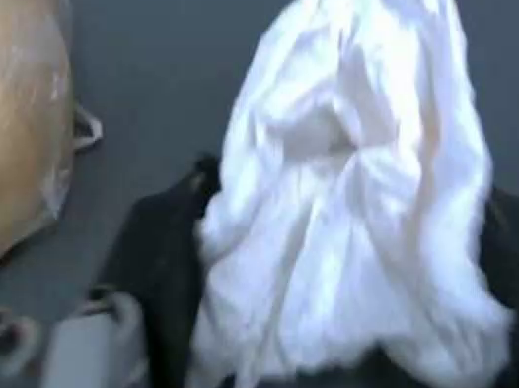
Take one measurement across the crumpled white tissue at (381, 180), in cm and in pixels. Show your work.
True size ≈ 6.2 cm
Opposite edges: (220, 182), (492, 180)
Size in the image = √((492 - 220)² + (182 - 180)²) = 272 px
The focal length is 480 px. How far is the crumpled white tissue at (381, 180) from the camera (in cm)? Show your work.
Distance = focal length × true size / size in the image = 480 × 6.2 / 272 = 10.9 cm
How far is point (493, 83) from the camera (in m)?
0.162
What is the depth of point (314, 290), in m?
0.108
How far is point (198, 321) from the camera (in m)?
0.109
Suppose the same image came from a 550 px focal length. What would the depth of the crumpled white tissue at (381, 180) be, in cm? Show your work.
Distance = focal length × true size / size in the image = 550 × 6.2 / 272 = 12.5 cm
